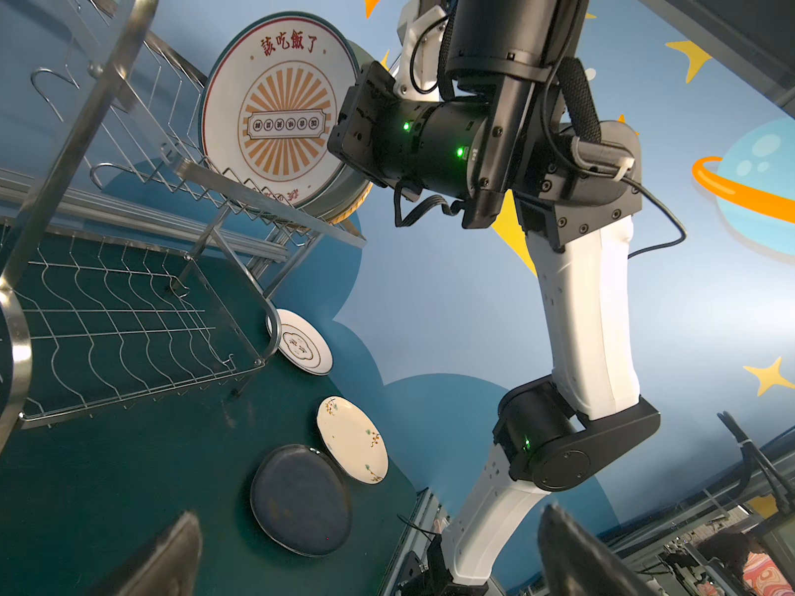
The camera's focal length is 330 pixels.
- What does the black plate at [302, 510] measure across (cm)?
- 17.7 cm
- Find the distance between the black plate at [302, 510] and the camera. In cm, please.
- 50.0 cm
